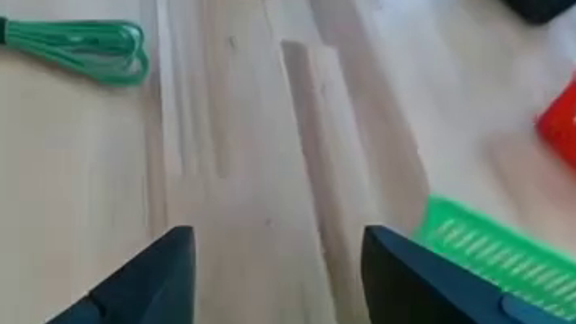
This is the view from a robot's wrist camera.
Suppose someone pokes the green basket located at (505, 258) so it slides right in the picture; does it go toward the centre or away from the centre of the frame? away from the centre
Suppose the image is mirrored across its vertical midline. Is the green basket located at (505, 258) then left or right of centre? left
